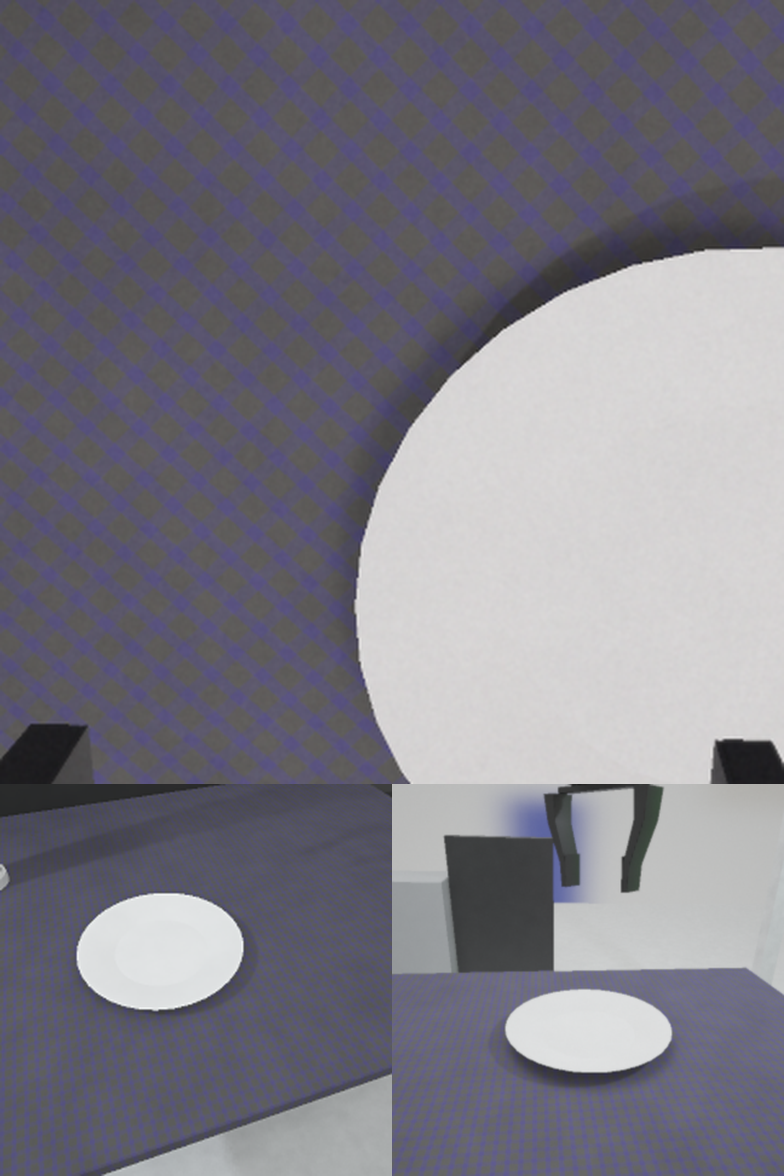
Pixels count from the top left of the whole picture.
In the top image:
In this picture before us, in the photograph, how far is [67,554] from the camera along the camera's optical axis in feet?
1.30

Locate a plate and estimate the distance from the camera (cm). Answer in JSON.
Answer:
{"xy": [741, 580], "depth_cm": 35.9}

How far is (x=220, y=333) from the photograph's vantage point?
36.6 cm

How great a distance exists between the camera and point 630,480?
0.35 meters

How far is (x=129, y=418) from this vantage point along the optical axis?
1.244 feet

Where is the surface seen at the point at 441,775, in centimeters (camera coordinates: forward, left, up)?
(38.0, -1.7, -13.1)

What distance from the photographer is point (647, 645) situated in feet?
1.21

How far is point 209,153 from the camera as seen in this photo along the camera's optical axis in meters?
0.35

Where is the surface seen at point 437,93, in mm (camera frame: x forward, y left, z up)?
(335, -14, 89)

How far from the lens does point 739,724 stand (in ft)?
1.22

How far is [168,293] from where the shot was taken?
36.5cm
